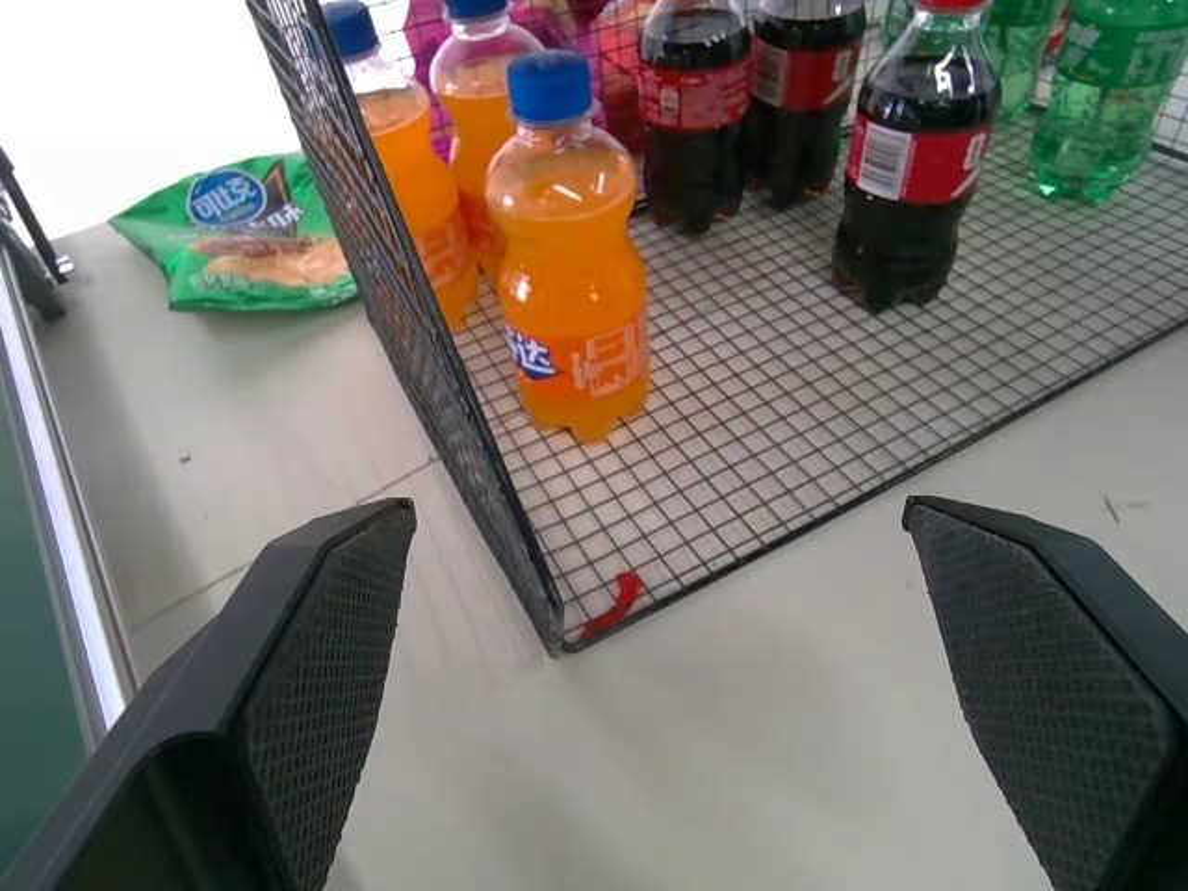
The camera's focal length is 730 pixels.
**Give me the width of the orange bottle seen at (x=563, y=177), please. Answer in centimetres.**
around 4.7 cm

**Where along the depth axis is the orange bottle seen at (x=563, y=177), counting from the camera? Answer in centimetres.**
around 25.6 cm

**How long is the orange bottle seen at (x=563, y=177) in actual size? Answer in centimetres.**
around 15.9 cm

